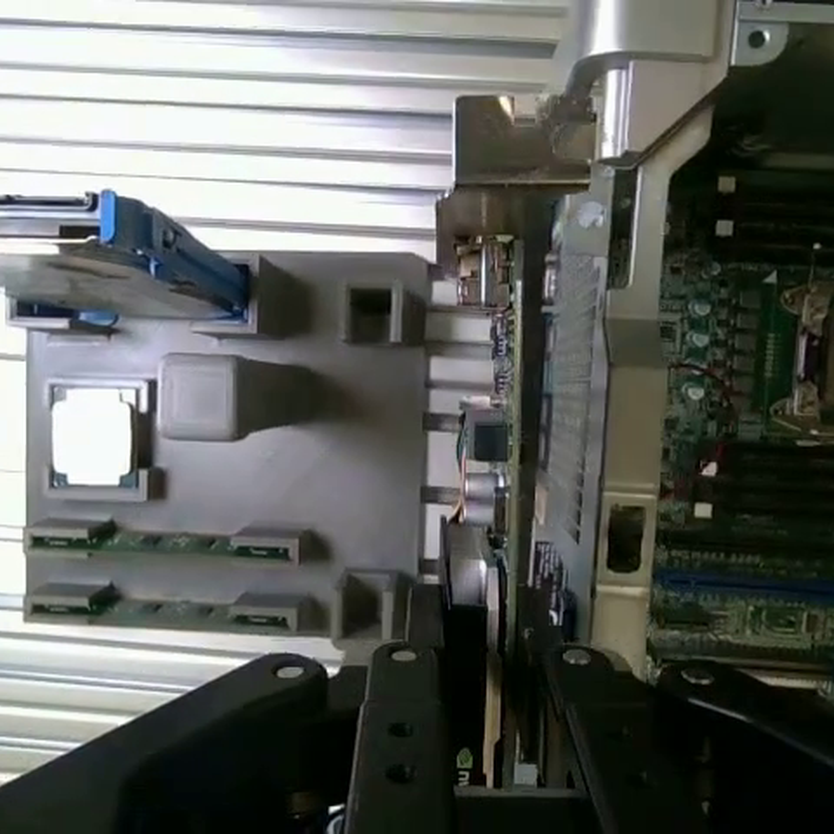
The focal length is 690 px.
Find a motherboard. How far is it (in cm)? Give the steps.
Location: (819, 539)
Opposite edges: (814, 176), (814, 692)
Size in pixels = 692 − 176 = 516 px
Physical size ≈ 25.9 cm
Depth = focal length × physical size / size in pixels = 690 × 25.9 / 516 = 34.6 cm
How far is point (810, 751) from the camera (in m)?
0.09
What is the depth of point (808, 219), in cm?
33.4
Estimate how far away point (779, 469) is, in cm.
34.0
